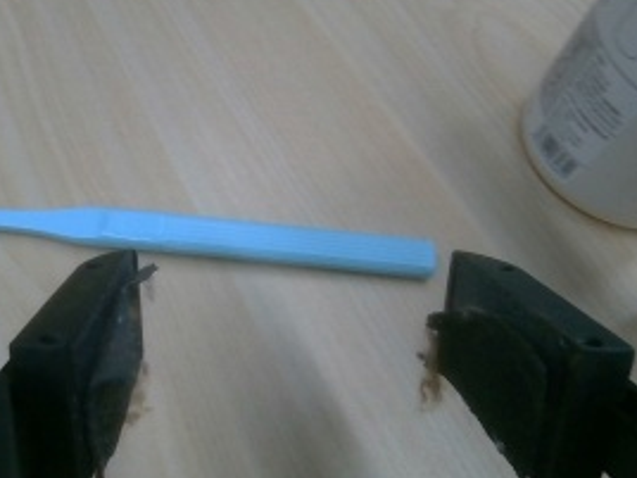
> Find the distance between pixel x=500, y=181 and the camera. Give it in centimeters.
19.0 centimeters
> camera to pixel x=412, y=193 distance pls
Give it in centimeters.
18.2 centimeters
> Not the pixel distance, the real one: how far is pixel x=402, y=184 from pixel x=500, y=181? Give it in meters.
0.035 meters
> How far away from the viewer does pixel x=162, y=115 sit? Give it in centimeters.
17.9 centimeters
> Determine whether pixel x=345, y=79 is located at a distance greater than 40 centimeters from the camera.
no
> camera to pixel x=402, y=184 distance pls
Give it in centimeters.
18.3 centimeters
